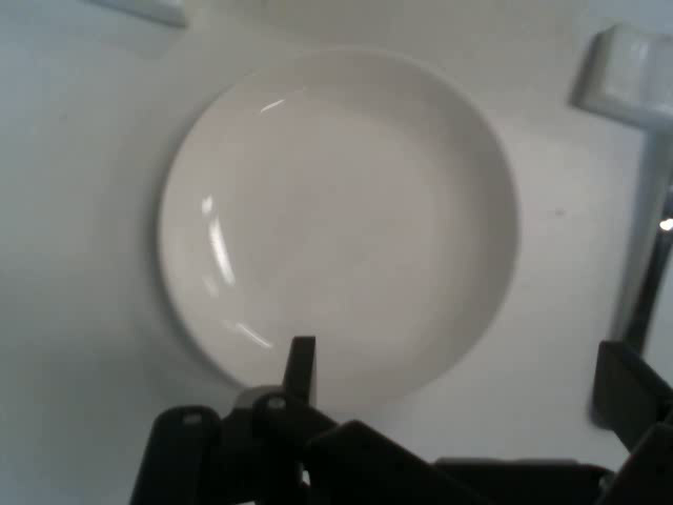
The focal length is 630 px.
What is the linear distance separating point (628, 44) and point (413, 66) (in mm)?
110

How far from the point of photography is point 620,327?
337 millimetres

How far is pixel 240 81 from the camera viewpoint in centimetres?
31.0

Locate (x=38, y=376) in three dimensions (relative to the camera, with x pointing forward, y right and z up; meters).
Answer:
(0.326, -0.152, -0.063)

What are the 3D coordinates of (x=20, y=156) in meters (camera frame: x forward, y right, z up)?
(0.327, -0.161, 0.049)

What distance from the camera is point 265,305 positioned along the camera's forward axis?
32.2 centimetres

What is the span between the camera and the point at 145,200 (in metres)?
0.329

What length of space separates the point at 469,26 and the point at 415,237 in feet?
0.377

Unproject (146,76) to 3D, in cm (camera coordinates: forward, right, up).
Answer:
(33.0, -9.8, 9.0)

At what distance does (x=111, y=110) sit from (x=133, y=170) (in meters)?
0.032

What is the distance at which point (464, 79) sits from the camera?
337mm

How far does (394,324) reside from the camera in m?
0.327

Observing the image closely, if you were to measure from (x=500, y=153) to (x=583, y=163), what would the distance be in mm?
56

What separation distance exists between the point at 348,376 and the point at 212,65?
0.174 metres

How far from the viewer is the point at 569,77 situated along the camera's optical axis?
33.9 centimetres

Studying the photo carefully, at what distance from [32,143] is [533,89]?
10.28 inches

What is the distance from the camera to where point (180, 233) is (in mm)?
313

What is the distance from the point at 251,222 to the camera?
32.5 cm
